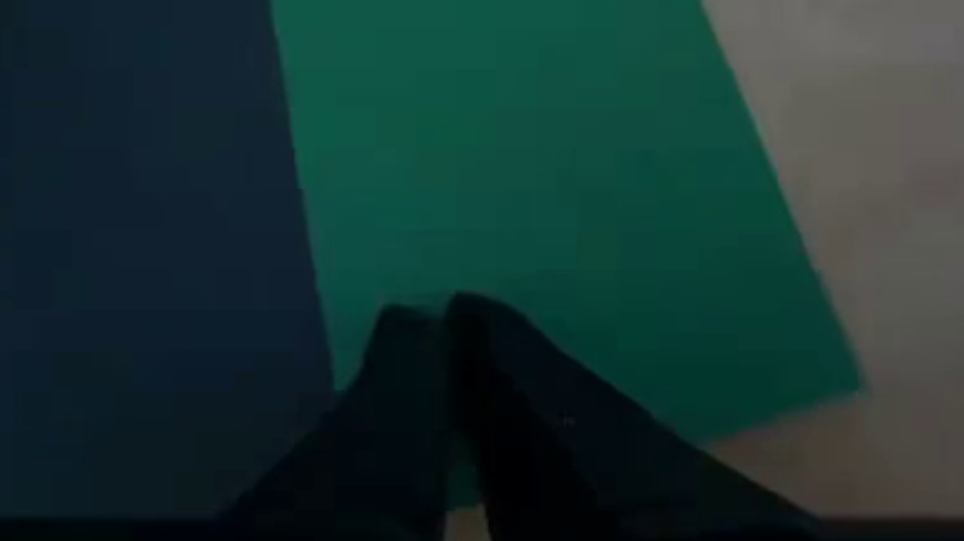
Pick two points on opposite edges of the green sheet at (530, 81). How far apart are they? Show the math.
True span ≈ 5.8 cm
Edges: (292, 122), (719, 50)
Span in the image = √((719 - 292)² + (122 - 50)²) = 433 px
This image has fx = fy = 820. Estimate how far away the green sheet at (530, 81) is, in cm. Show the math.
Depth = focal length · true span / span in the image = 820 · 5.8 / 433 = 11.0 cm
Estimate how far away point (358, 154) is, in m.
0.113
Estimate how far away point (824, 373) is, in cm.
10.2
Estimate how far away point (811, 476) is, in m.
0.101
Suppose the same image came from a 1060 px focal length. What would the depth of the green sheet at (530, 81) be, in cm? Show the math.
Depth = focal length · true span / span in the image = 1060 · 5.8 / 433 = 14.2 cm
